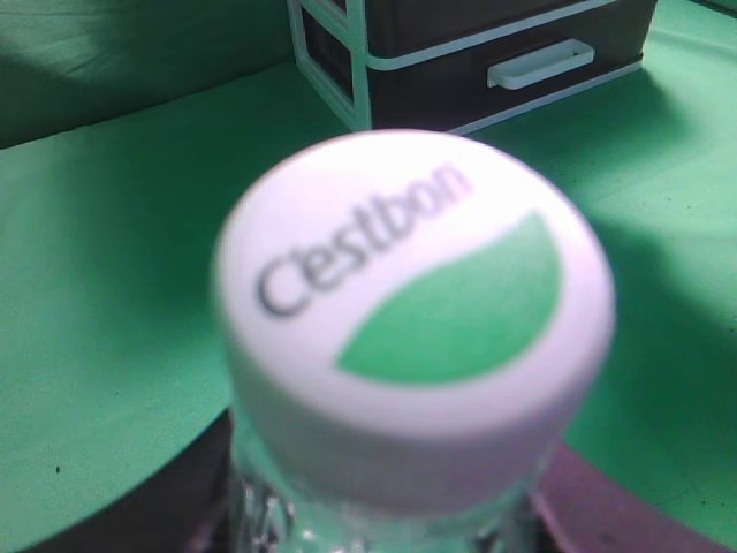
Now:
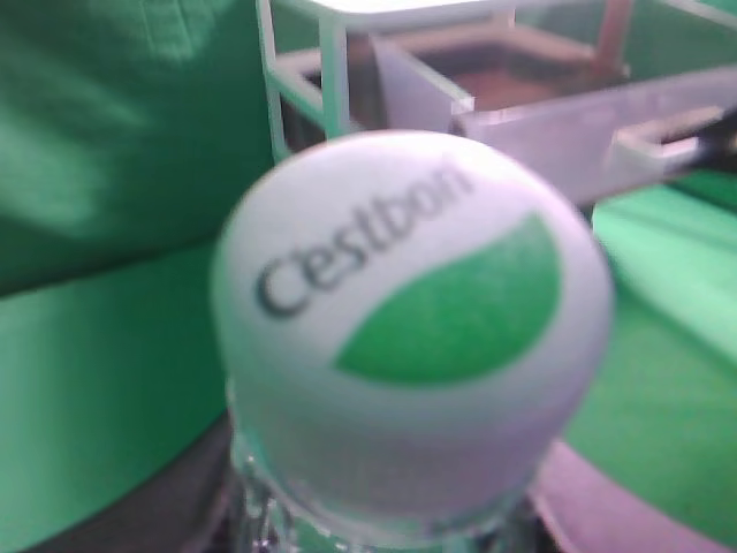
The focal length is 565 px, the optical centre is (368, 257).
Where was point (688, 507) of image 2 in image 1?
[732, 333]
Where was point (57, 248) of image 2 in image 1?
[61, 92]
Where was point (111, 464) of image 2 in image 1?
[140, 302]
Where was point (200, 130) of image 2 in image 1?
out of view
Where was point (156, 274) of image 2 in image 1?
[168, 120]
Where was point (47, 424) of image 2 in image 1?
[73, 266]
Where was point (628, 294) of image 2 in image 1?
[681, 124]
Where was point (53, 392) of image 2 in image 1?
[76, 236]
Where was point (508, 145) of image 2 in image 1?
out of view
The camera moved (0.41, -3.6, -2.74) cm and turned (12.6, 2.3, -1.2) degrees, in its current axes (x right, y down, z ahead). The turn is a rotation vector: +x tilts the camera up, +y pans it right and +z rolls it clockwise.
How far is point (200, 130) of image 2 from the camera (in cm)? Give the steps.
Same point in image 1: out of view, so can't triangulate
Depth by eye: about 65.9 cm
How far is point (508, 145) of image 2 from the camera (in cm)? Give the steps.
Same point in image 1: out of view, so can't triangulate
Depth by eye: about 34.0 cm
